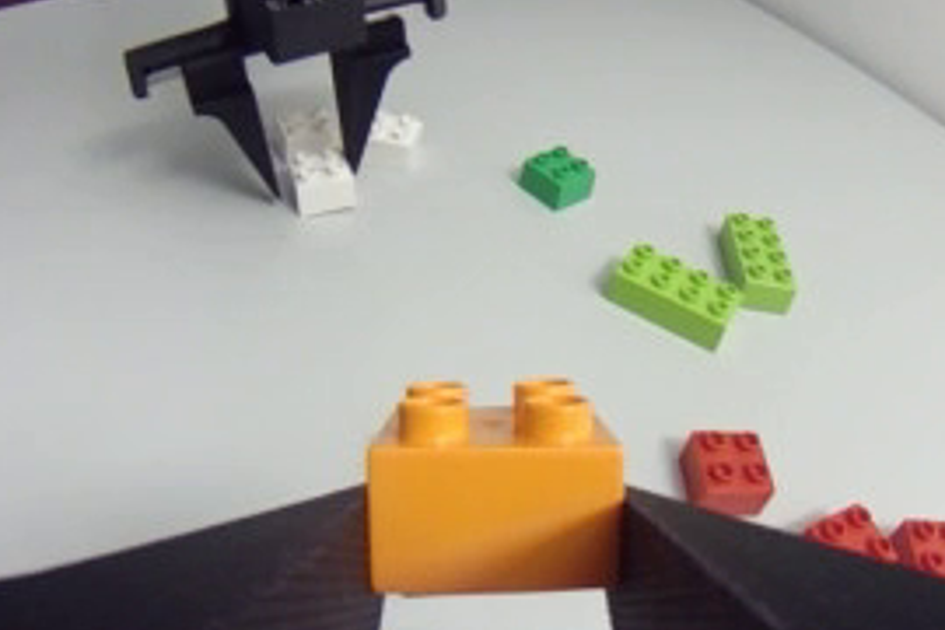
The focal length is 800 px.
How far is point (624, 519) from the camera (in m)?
0.09
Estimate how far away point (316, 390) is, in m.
0.33
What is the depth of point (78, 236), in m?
0.38
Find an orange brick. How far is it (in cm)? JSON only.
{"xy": [495, 477], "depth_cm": 9.2}
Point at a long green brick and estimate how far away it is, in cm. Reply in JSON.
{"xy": [666, 292], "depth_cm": 39.0}
